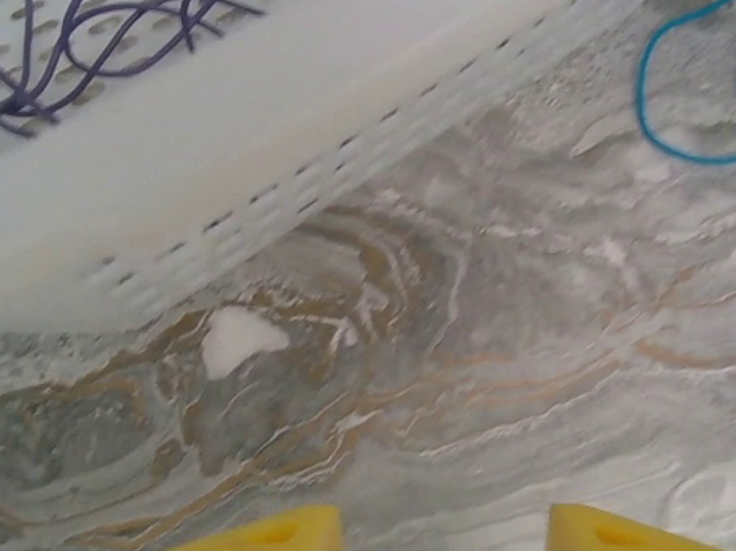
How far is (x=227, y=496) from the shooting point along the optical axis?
6.07 inches

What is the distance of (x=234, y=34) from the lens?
0.07 metres

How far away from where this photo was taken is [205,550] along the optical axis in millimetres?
76

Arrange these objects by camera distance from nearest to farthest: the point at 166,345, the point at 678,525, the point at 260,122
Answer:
the point at 260,122 < the point at 678,525 < the point at 166,345

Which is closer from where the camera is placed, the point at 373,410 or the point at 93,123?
the point at 93,123

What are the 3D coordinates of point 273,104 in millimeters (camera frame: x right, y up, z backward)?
(-10, 18, -69)

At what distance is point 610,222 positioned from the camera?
0.577ft

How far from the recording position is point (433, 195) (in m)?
0.18

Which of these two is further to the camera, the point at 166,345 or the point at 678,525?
the point at 166,345

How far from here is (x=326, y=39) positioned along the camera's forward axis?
0.233 ft

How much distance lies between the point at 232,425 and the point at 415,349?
0.163 ft

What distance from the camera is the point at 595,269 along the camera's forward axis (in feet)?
0.56

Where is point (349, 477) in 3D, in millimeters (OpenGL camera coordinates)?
(-4, -49, -154)

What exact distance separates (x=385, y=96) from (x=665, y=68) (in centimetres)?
16.1

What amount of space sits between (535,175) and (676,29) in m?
0.07

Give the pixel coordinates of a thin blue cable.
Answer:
(641,73)

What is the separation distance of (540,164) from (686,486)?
0.10 meters

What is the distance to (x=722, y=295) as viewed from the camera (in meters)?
0.17
